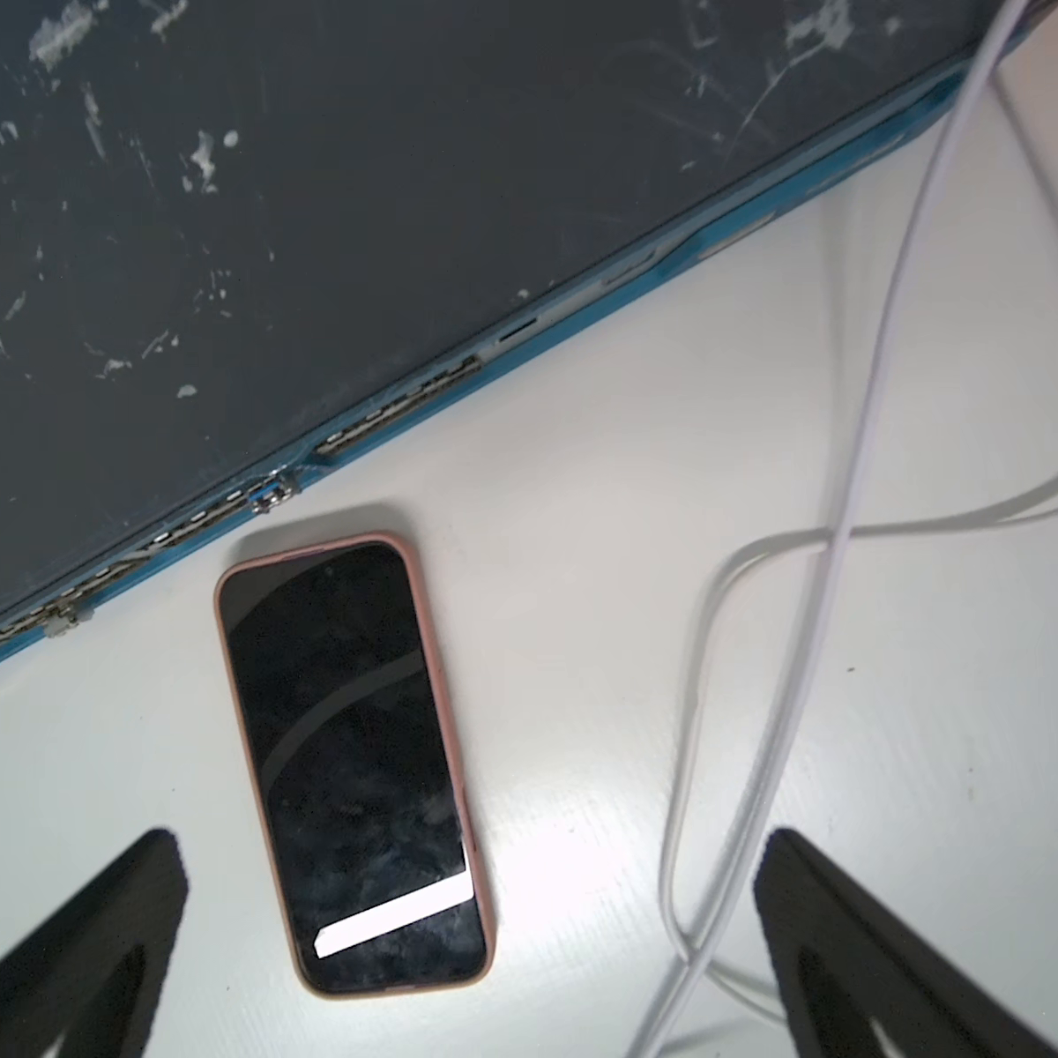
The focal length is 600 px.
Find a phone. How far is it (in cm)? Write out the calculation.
Pixel: (348, 729)
Opposite edges: (308, 548), (404, 988)
Span in the image = √((404 − 308)² + (988 − 548)²) = 450 px
Actual span ≈ 15.0 cm
Distance = focal length × actual span / span in the image = 600 × 15.0 / 450 = 20.0 cm
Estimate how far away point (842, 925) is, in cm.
7.4
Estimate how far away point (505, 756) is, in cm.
21.1
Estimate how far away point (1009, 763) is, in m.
0.19
